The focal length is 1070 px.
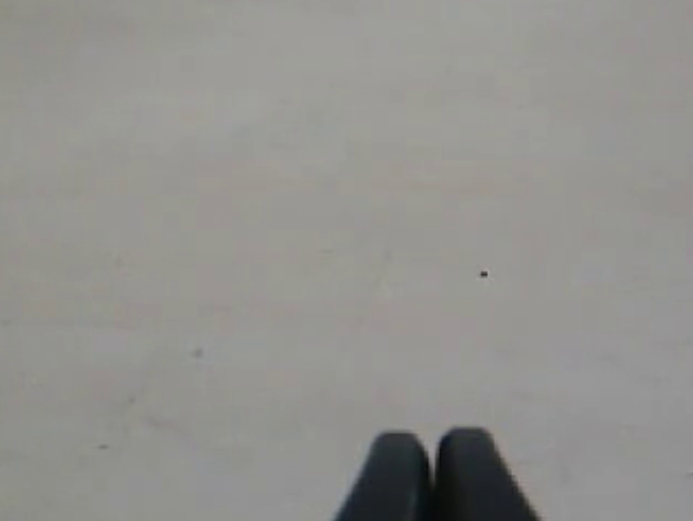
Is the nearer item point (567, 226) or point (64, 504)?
point (64, 504)

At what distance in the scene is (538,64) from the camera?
58.7 cm

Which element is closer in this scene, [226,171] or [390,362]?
[390,362]

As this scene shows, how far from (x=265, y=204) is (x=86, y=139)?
11.6 centimetres

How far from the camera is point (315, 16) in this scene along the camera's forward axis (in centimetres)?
65.4

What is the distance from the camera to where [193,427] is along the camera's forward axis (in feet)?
1.256

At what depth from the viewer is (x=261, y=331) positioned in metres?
0.421

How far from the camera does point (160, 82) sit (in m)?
0.597

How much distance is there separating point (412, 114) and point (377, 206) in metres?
0.086

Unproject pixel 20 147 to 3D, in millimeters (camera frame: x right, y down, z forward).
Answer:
(-159, -56, 546)

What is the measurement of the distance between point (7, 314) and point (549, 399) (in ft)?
0.709

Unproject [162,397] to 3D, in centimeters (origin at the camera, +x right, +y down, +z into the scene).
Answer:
(-6.5, 4.9, 39.6)

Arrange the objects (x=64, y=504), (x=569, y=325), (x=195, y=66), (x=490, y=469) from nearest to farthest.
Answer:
(x=490, y=469) < (x=64, y=504) < (x=569, y=325) < (x=195, y=66)

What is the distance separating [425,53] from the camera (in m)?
0.606

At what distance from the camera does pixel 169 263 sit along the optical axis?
461 millimetres

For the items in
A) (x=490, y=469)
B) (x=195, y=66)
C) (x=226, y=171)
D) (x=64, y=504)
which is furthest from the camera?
(x=195, y=66)

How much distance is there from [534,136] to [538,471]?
0.716ft

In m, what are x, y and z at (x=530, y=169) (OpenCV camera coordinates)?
(0.087, -0.043, 0.502)

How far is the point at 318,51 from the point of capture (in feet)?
2.021

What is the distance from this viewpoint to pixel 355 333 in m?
0.415

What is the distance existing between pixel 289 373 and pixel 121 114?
226mm

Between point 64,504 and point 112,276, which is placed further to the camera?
point 112,276

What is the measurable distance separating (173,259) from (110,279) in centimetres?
2.7
